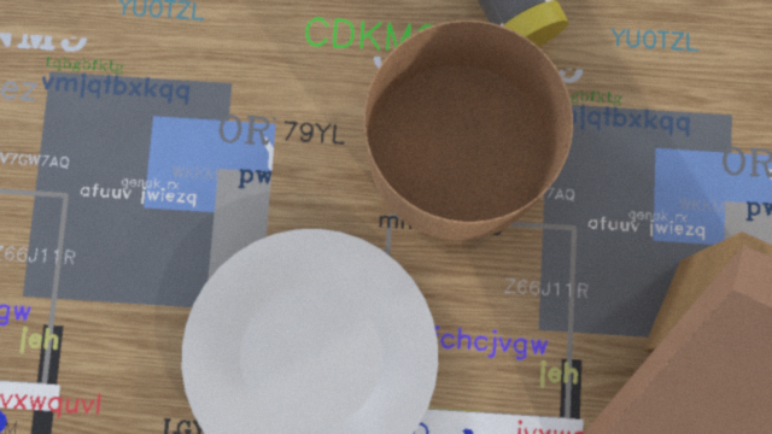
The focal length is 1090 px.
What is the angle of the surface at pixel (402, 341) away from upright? 70 degrees
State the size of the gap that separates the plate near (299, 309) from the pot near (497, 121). 1.0 inches
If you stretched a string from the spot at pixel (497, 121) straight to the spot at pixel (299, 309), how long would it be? 7.3 inches
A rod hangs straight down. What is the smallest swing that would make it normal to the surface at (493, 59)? 88 degrees
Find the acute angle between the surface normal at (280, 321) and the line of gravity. 0 degrees
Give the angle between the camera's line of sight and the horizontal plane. 80 degrees
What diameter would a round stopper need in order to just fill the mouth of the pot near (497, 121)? 4.9 inches
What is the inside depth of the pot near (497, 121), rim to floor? 3.2 inches
